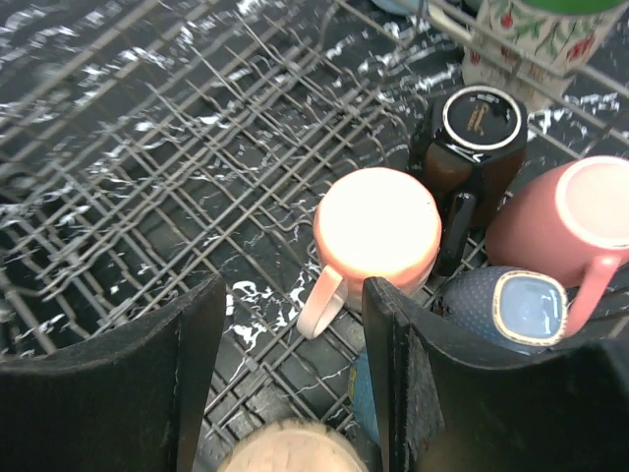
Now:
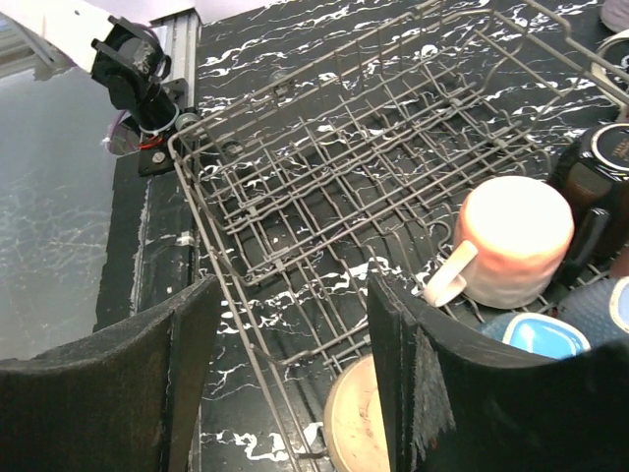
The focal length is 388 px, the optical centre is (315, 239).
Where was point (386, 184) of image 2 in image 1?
[235, 186]
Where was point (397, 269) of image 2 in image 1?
[267, 292]
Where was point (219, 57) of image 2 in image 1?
out of view
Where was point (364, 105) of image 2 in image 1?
[185, 87]
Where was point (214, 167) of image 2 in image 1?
[11, 207]
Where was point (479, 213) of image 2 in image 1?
[334, 231]
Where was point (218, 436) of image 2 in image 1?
out of view
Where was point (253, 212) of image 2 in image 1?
[74, 262]
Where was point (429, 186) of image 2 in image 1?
[283, 179]
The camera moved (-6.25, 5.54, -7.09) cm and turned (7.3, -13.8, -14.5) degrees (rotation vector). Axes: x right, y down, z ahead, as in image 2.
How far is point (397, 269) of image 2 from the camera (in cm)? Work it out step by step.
In image 1: (267, 292)
Lens distortion: small
Without the rotation = (267, 292) rotated by (-7.3, 13.8, 14.5) degrees = (342, 341)
Disparity in y = 341 - 269 = 72 px
Pixels from centre = 341 - 239 = 102 px
Depth = (focal length * move down - pixels from centre * move ahead) / disparity = (388 * 5.54 - 102 * (-7.09)) / 72 = (2149.52 - (-723.18)) / 72 = 2872.7 / 72 = 39.9 cm
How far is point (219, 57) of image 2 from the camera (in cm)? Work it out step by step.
In image 1: out of view, so can't triangulate
Estimated depth: about 66.3 cm
